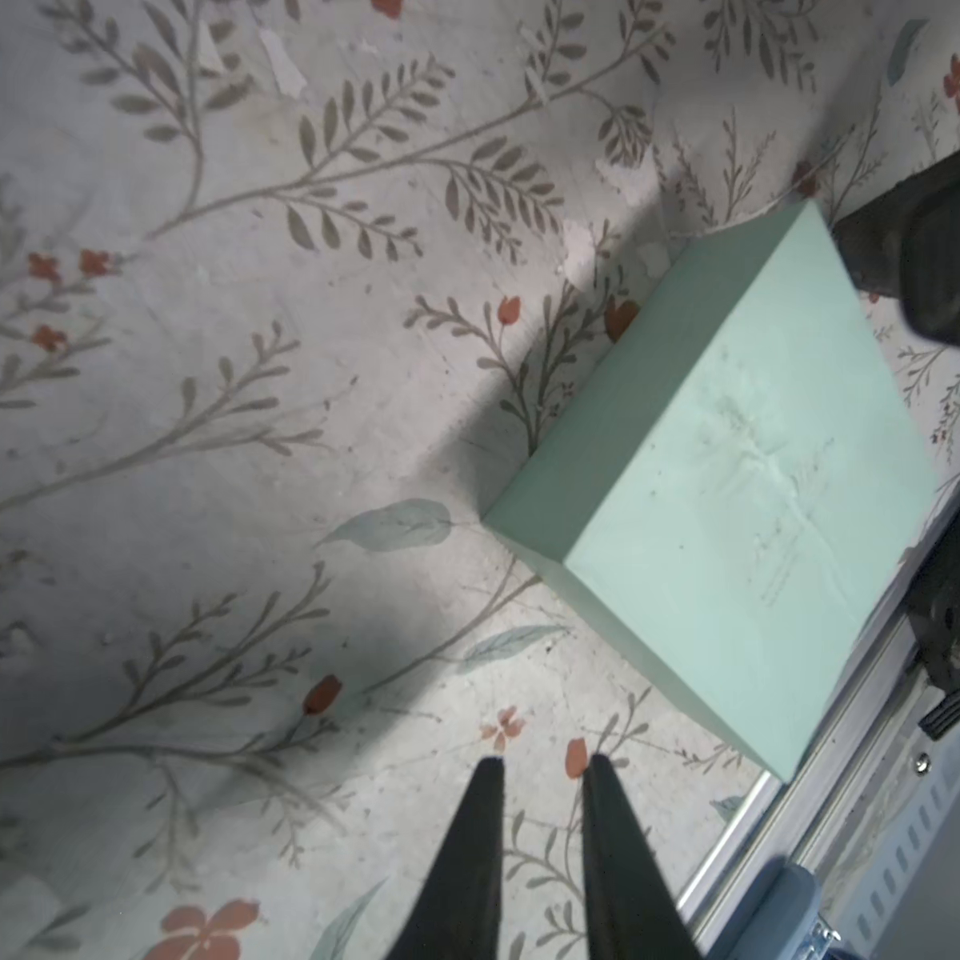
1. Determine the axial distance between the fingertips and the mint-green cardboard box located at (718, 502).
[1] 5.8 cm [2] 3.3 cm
2
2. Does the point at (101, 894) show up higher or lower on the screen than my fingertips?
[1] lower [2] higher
1
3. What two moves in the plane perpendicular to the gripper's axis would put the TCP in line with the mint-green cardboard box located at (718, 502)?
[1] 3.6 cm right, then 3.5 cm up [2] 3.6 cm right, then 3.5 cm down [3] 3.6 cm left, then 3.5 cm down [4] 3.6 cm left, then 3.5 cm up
1
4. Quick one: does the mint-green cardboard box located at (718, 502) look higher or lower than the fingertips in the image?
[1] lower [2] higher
2
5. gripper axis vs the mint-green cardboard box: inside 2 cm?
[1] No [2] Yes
1
